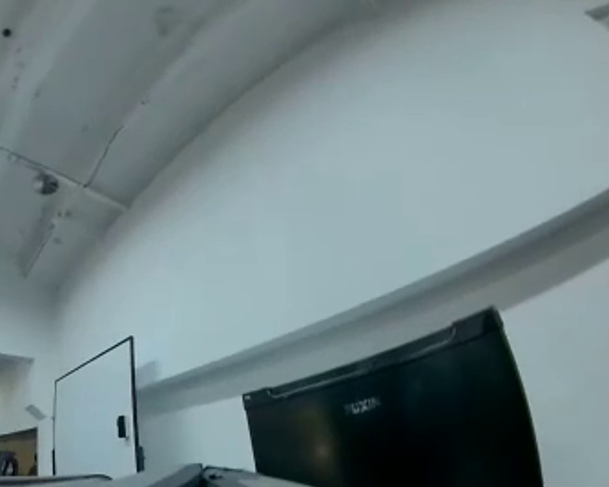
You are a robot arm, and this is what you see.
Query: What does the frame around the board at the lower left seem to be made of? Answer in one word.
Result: Metal
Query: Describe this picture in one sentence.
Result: A tilted, upward view of a room with a pale wall and ceiling, a whiteboard at the lower left, and the top of a dark, shiny appliance that looks like a small fridge at the lower right.
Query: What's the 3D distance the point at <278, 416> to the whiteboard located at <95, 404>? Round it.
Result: The distance is about 1.4 m.
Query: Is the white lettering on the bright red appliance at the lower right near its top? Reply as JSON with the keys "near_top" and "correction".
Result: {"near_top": true, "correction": "The appliance is black, not bright red."}
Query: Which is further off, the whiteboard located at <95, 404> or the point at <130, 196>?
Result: Looks like the point at <130, 196>.
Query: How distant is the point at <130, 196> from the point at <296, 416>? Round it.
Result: approx 2.3 m
